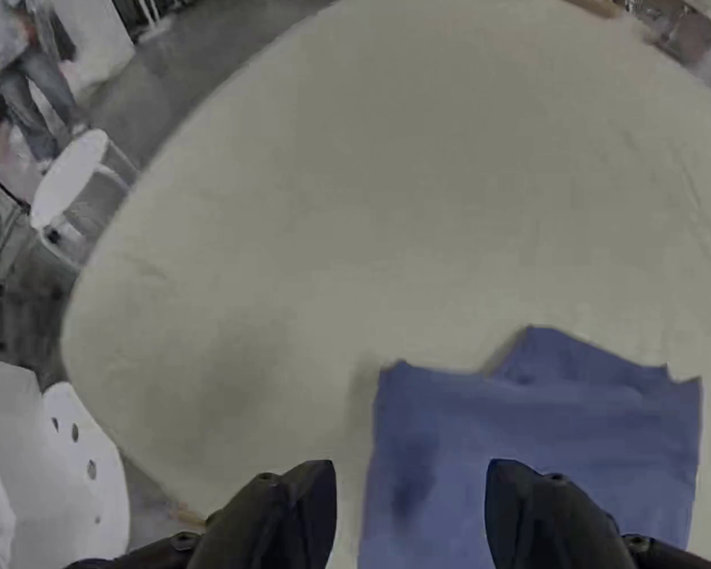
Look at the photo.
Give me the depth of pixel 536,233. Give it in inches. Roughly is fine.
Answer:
I'd estimate 10 inches.
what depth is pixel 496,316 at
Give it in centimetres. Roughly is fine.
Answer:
23 centimetres, roughly.
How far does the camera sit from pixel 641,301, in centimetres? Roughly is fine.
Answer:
Roughly 21 centimetres from the viewpoint.
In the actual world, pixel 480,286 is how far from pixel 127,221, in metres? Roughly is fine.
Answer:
Roughly 0.36 metres.
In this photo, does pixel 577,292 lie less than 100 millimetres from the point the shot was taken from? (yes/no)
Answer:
no
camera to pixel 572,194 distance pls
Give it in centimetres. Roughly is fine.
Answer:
26 centimetres, roughly.
